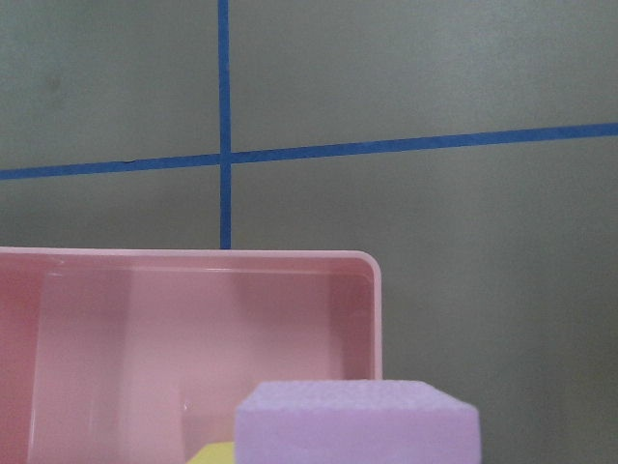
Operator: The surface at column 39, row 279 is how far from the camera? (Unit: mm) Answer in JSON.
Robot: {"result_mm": 412}
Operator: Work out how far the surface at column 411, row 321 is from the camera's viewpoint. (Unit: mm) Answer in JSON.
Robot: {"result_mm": 352}
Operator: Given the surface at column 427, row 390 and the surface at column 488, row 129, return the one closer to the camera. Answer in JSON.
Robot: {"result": "surface at column 427, row 390"}
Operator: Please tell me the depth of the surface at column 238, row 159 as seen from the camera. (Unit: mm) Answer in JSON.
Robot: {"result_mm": 397}
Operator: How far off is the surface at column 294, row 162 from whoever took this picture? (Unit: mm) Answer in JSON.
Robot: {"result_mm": 386}
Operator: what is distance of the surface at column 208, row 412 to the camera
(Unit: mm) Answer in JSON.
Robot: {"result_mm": 370}
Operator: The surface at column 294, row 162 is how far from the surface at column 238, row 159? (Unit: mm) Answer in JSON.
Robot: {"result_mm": 52}
